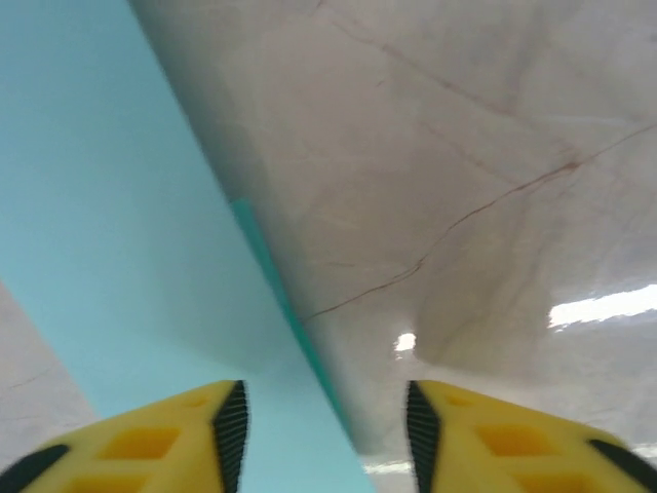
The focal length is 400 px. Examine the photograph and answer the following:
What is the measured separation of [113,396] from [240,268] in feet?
0.258

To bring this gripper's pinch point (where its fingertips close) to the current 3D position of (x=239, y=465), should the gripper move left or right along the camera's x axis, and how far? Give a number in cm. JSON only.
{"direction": "left", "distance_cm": 1.8}

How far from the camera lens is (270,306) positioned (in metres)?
0.105

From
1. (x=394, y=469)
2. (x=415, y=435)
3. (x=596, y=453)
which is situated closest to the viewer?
(x=596, y=453)

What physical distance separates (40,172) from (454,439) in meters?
0.121

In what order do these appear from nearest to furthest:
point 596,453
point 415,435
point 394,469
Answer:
point 596,453 → point 415,435 → point 394,469

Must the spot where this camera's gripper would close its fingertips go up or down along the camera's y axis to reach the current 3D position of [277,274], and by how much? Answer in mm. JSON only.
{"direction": "up", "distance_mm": 28}

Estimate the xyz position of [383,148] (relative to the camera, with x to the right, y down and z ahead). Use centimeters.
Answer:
(1.3, -2.1, 8.5)

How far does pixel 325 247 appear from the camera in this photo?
9.8 cm

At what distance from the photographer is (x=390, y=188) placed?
0.088 m

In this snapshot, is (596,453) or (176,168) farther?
(176,168)

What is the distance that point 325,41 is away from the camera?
0.081 meters

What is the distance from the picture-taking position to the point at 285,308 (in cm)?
10.6

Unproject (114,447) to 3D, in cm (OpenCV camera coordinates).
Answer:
(-3.3, 3.2, 6.3)

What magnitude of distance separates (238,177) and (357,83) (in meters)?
0.035

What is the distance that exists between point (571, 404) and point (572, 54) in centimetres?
7.7

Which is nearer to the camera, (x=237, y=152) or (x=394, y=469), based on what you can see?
(x=237, y=152)

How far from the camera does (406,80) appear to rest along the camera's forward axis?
7.9 cm

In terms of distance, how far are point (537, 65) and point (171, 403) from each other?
92 mm

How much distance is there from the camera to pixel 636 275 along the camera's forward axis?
0.081 m

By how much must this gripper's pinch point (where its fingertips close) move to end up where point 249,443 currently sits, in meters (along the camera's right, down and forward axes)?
(-0.024, 0.027, 0.034)

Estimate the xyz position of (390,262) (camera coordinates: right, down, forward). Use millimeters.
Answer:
(16, 3, 94)

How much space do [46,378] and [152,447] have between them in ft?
0.364

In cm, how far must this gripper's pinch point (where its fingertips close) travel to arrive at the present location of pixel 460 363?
3.4

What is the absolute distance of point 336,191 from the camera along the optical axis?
0.301 feet

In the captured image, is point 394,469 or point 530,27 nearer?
point 530,27

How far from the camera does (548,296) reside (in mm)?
87
